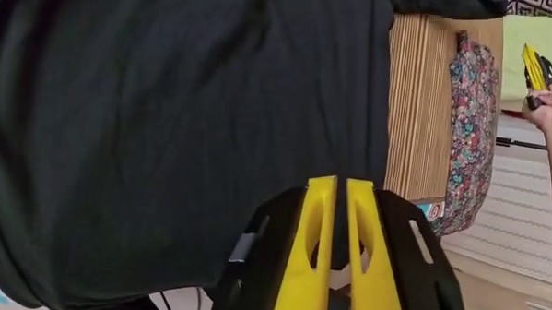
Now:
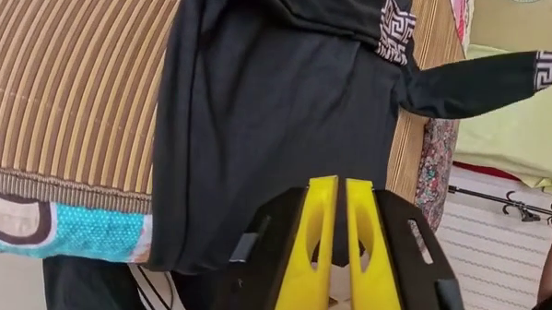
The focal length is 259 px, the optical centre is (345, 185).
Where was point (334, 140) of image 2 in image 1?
[246, 103]
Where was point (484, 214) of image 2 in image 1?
[543, 168]
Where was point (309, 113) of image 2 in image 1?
[169, 74]
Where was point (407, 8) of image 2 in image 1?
out of view
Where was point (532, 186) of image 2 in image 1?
out of view
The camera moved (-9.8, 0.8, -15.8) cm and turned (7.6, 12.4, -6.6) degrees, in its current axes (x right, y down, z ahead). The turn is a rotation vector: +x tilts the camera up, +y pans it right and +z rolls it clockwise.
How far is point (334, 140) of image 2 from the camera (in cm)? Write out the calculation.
In image 1: (246, 103)
Lens distortion: too large to triangulate
Depth by eye ~ 33.7 cm
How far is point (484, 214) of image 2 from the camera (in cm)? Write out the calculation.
In image 1: (543, 168)
Lens distortion: too large to triangulate
Depth by eye ~ 210.3 cm
